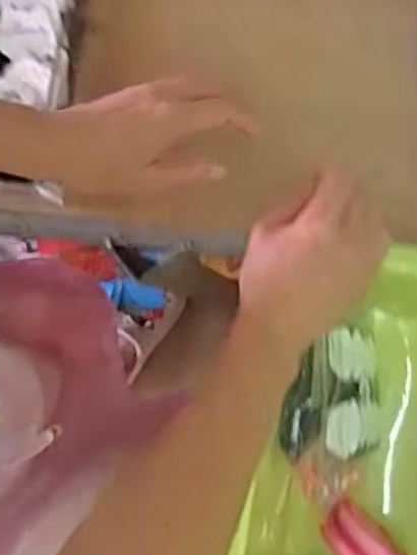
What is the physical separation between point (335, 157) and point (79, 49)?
0.216 meters

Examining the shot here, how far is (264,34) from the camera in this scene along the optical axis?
0.533 meters

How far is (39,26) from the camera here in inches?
20.50

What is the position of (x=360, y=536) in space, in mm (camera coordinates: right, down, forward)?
(151, 247, 692)

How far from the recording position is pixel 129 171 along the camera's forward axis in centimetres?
43.7

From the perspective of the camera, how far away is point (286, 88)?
21.00 inches

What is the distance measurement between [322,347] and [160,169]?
0.233 meters

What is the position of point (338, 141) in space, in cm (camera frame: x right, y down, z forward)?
(10.2, -10.7, 52.2)

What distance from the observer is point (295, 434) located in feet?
1.870

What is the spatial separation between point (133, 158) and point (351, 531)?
0.454 m

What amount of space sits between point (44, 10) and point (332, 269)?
0.981 ft

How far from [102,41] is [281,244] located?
0.239m

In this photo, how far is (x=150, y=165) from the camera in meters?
0.438

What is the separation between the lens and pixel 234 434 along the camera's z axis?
0.364 meters

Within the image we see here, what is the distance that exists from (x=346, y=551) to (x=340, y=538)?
0.013 metres

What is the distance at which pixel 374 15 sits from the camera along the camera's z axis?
512 mm

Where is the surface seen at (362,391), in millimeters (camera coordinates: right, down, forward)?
(147, 105, 652)

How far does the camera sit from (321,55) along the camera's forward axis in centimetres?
52.7
